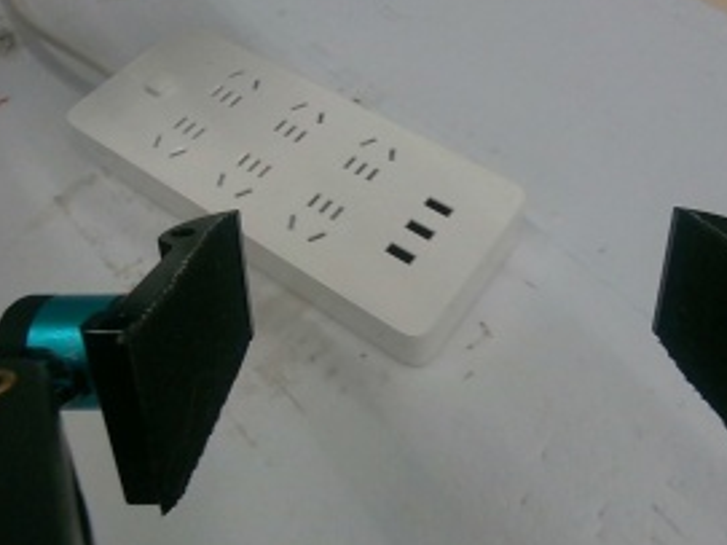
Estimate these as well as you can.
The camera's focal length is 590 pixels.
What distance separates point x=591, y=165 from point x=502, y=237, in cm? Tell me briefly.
The actual distance between point x=591, y=165 and point x=502, y=237 is close to 8 cm.
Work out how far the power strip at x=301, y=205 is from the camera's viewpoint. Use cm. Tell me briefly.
In this image, the depth of the power strip at x=301, y=205 is roughly 25 cm.
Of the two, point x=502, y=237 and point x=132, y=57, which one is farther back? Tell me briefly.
Between point x=502, y=237 and point x=132, y=57, the greater distance from the camera belongs to point x=132, y=57.
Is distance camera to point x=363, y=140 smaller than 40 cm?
yes
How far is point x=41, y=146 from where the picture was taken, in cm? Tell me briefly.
From where the picture was taken, point x=41, y=146 is about 33 cm away.
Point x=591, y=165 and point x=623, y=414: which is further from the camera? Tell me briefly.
Between point x=591, y=165 and point x=623, y=414, the one lying at greater depth is point x=591, y=165.
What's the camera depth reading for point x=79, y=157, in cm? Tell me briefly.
From the viewpoint of this photo, point x=79, y=157 is 32 cm away.
